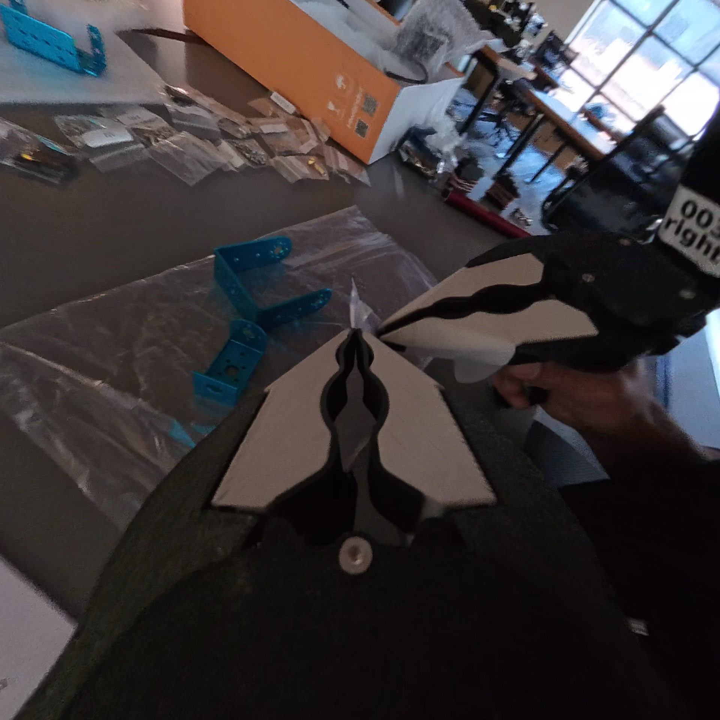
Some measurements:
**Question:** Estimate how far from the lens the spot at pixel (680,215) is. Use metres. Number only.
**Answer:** 0.146

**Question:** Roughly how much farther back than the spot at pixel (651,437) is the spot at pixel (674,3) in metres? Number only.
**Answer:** 3.368

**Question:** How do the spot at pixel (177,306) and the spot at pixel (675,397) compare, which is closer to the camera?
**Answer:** spot at pixel (177,306)

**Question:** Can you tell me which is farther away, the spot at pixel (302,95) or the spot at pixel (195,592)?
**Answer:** spot at pixel (302,95)

